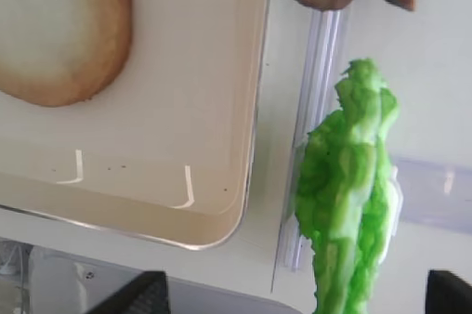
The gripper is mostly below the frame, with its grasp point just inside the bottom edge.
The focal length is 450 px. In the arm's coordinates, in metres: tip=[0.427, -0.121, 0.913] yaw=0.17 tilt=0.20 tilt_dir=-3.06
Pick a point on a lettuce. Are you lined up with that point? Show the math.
Lettuce: pixel (346, 213)
Going straight down, the gripper lands at: (341, 171)
Error right in the image ~ 0.012 m
Error up in the image ~ 0.022 m, ignoring height (the point only appears below the landing spot because of the viewpoint)
Image right, in the arm's axes = (cos(yaw), sin(yaw)) = (cos(0.17), sin(0.17)) = (0.986, 0.169)
Image up, in the arm's axes = (-sin(yaw), cos(yaw)) = (-0.169, 0.986)
Move = error right * image right + error up * image up = 0.012 * (0.986, 0.169) + 0.022 * (-0.169, 0.986) = (0.008, 0.024) m
Goal = tip + move = (0.427, -0.121) + (0.008, 0.024) = (0.435, -0.097) m
Length of the move = sqrt(0.008**2 + 0.024**2) = 0.025 m
Lined up (within 0.02 m)? 0.025 >= 0.02, so no
